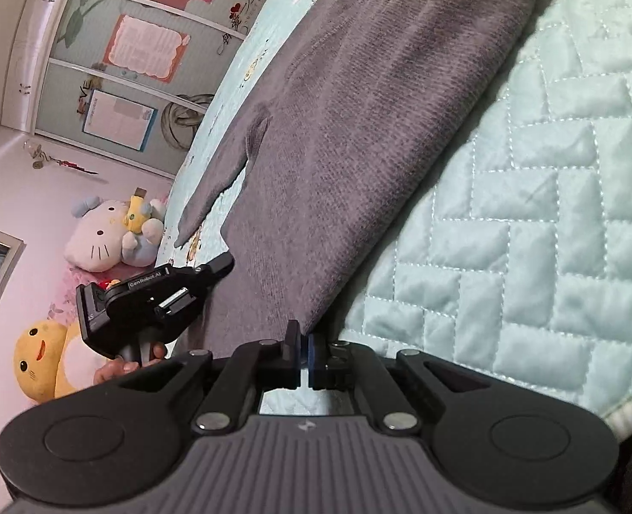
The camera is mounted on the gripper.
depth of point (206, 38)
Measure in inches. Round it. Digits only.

71

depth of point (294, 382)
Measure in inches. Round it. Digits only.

4

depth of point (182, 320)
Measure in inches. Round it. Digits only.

13

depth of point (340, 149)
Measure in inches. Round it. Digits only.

7

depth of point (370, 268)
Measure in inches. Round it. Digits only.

6

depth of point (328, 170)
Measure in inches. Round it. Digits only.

7

